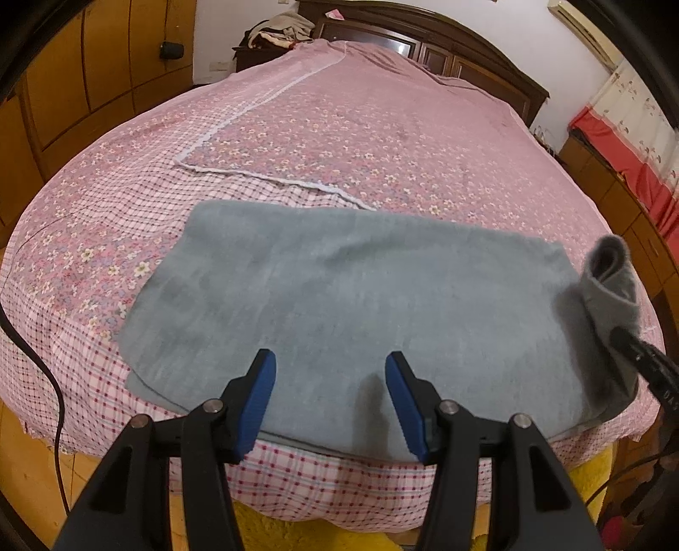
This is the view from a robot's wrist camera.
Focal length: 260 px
Tell me the distance from the viewpoint to point <113, 367>. Reply in plain English. Point <113, 367> sits 4.0 inches from the camera.
Which lies at a shorter distance from the camera: point <166, 404> or point <540, 353>? Reply in plain English. Of point <166, 404> and point <540, 353>, the camera is closer to point <166, 404>.
From this vantage point, how far off is point <486, 184>? Reply in plain English. Point <486, 184> lies at roughly 12.2 inches from the camera.
how much deeper in the frame is point <495, 208> than point <436, 216>
Reply in plain English. Behind point <436, 216>, at a greater camera distance, sits point <495, 208>, by 1.9 inches.
How far is point <420, 251> from me, looking through this camera? Reply in plain English. The distance from the camera to point <420, 251> is 7.4 inches.
How much is the distance from point <113, 367> to point <436, 216>? Reply in plain English. The Euclidean distance from point <113, 367> to point <436, 216> measures 10.8 inches.
In the actual world, point <420, 251> is how far from point <540, 353>? Reply in plain English. From point <420, 251> to point <540, 353> it is 5.4 inches.
